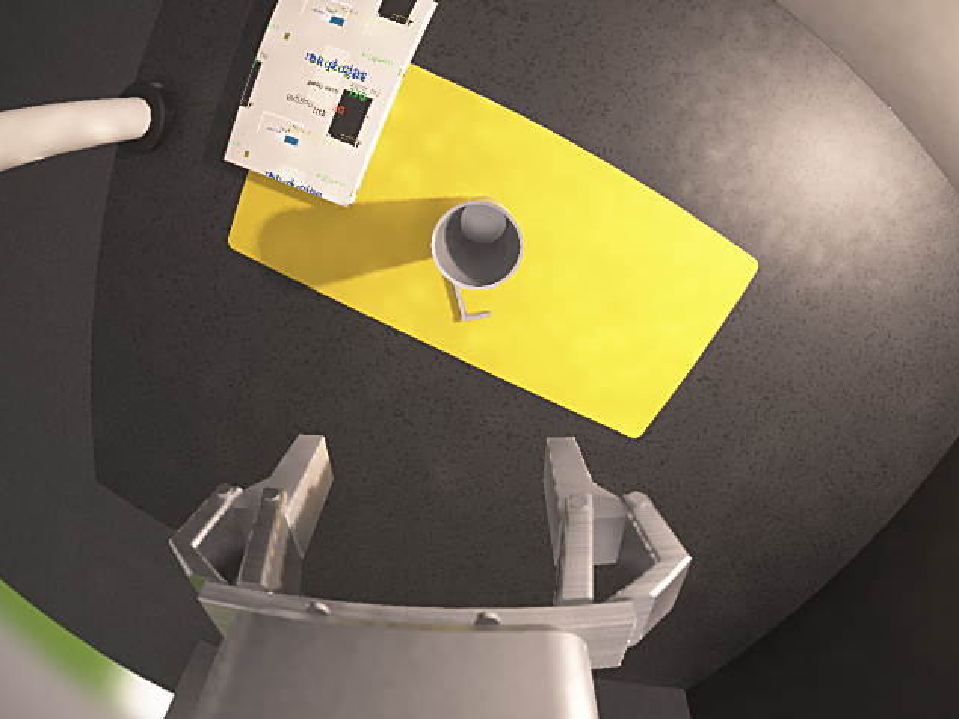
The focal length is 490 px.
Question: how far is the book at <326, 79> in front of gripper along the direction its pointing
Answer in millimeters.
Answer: around 367 mm

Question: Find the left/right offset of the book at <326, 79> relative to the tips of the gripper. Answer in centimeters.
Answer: left 14.3 cm

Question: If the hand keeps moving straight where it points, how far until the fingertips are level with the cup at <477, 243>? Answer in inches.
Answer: around 14.9 in

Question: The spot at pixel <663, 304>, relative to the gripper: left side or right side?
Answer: right

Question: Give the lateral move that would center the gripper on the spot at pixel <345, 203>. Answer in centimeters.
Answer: left 13.0 cm

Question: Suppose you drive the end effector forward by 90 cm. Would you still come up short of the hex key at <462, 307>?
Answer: no

